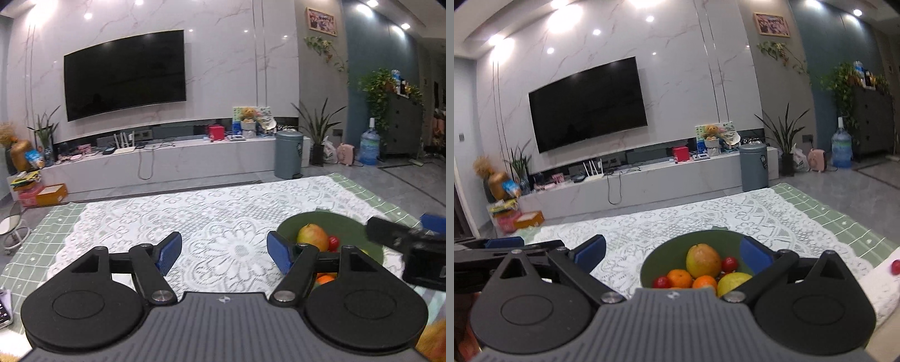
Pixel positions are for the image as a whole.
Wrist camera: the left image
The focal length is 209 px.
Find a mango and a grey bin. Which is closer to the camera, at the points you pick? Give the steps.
Mango: at (312, 237), depth ~ 34.3 cm
Grey bin: at (289, 155), depth ~ 173.1 cm
Depths: 34.3 < 173.1
Closer: mango
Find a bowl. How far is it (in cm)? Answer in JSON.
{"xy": [348, 220], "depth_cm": 35.2}
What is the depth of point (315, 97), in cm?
204.1
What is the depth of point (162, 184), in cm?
180.1
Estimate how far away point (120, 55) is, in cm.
145.0
